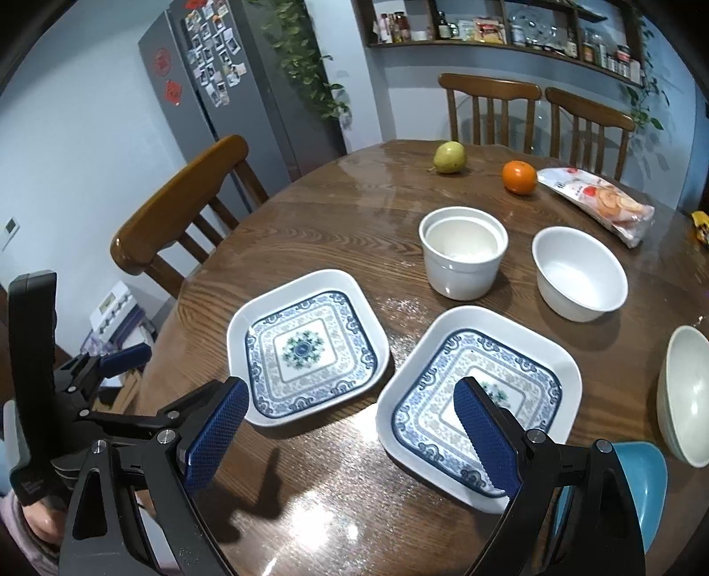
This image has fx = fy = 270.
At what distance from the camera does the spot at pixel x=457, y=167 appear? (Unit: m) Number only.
0.407
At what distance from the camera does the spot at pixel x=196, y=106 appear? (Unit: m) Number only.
0.954
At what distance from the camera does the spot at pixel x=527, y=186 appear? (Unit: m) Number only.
0.330
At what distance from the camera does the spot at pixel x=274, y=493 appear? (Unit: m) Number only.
0.176
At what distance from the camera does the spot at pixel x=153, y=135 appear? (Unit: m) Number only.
1.092
